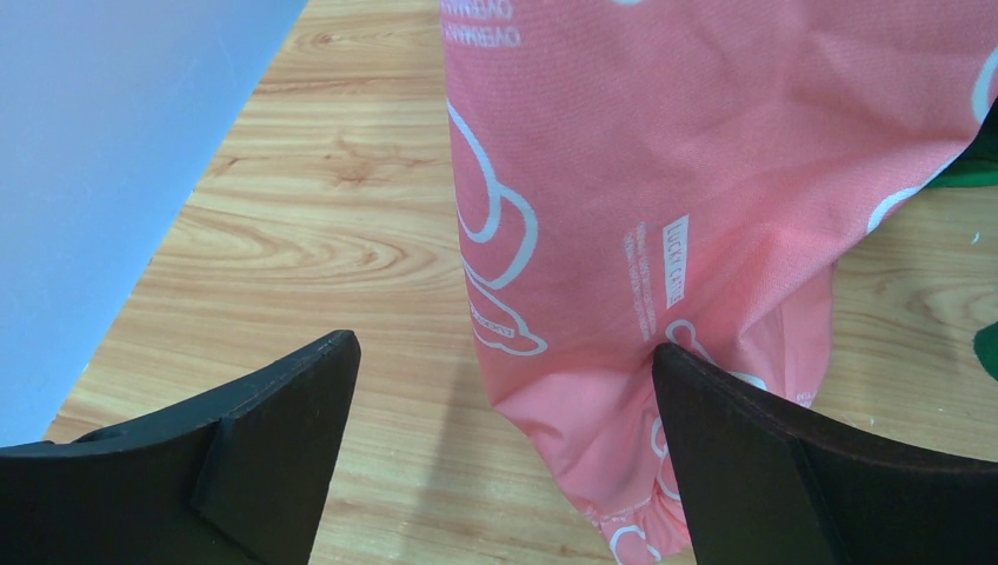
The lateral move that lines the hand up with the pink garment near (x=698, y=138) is 34 mm to the right.
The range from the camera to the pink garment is 88 mm.
